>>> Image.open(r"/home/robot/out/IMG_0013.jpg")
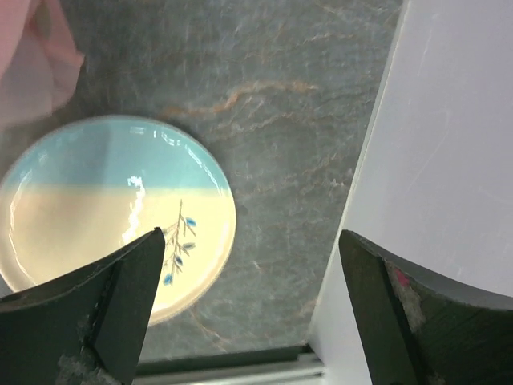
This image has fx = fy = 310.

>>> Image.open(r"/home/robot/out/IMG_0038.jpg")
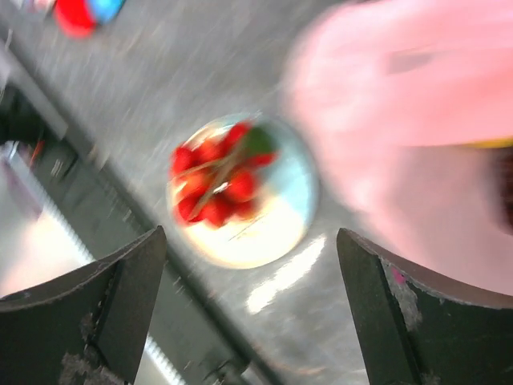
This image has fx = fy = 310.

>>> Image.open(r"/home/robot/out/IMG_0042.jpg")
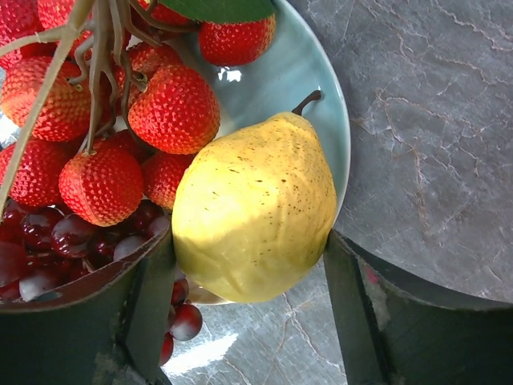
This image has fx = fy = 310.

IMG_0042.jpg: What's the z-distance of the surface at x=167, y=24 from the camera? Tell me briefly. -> The camera is 13.1 centimetres from the surface at x=167, y=24.
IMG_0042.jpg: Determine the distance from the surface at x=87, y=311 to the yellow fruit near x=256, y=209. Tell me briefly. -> Estimated: 6.5 centimetres.
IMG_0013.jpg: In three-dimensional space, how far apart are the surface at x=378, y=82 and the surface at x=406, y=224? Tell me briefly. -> Close to 17.4 centimetres.
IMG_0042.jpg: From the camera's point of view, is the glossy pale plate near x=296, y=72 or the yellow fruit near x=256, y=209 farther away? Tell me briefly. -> The glossy pale plate is deeper.
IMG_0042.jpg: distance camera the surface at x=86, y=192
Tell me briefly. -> 13.5 centimetres, roughly.
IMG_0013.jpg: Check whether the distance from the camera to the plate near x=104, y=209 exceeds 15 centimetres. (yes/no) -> yes
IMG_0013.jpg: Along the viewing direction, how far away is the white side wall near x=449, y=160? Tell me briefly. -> Approximately 33.2 centimetres.
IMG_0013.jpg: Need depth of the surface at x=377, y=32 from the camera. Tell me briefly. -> About 35.6 centimetres from the camera.
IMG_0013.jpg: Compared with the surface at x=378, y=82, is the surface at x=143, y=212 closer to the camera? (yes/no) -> yes
